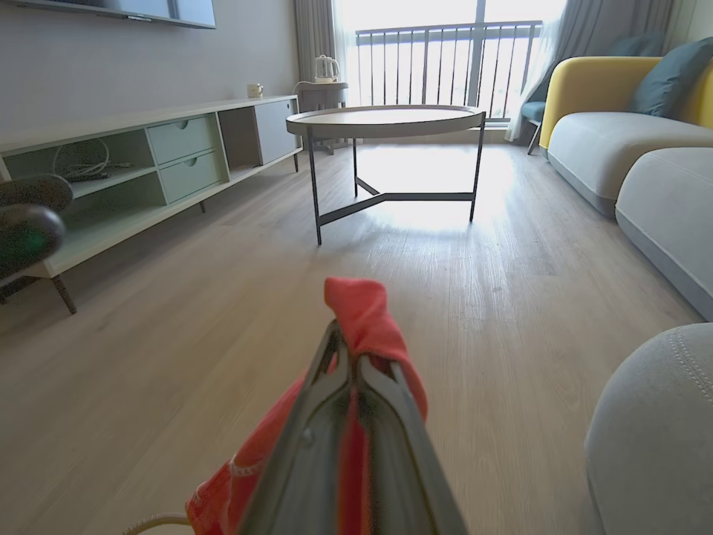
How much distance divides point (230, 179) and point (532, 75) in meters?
2.626

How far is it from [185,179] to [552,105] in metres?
2.230

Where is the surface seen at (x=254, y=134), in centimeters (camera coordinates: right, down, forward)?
(-56.3, -73.4, 201.9)

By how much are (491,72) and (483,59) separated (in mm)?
122

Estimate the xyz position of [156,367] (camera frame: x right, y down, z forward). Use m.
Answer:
(-0.497, 0.249, 0.903)

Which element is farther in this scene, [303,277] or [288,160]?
[288,160]

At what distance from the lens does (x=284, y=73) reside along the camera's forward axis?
3004mm

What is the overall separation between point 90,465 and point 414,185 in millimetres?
1892

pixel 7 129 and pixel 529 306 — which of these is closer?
pixel 529 306

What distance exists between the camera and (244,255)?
1448mm

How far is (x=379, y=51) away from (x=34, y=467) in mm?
3526

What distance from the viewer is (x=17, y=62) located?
118.9 centimetres

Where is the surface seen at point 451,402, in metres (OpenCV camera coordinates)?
(0.194, 0.275, 0.753)

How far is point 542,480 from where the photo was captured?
0.597 m

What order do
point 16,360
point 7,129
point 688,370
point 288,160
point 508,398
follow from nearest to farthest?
1. point 688,370
2. point 508,398
3. point 16,360
4. point 7,129
5. point 288,160

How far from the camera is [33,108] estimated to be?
1258 mm

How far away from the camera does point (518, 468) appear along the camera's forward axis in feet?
2.027

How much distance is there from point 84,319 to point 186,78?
1.473 meters

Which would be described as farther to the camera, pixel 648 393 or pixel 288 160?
pixel 288 160

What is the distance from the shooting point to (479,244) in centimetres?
139.7

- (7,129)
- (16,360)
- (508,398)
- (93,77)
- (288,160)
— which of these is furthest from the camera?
(288,160)

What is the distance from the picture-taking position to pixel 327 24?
3000mm

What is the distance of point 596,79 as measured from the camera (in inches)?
83.53
